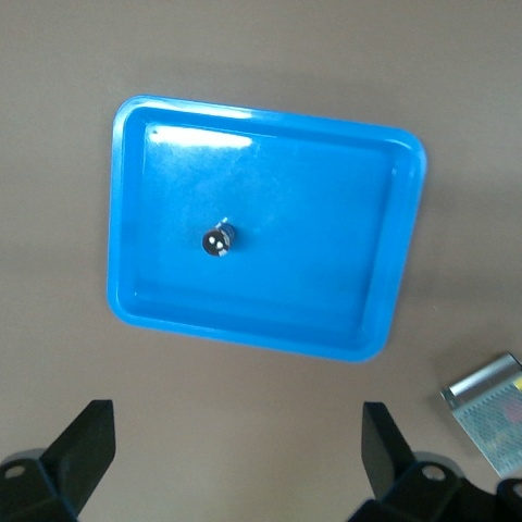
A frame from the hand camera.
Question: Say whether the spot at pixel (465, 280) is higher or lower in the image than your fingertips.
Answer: Higher.

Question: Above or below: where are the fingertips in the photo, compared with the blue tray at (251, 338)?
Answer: Below.

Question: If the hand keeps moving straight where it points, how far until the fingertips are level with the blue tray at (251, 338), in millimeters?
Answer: 338 millimeters.

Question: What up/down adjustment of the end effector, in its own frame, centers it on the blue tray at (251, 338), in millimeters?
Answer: 55 millimeters down.

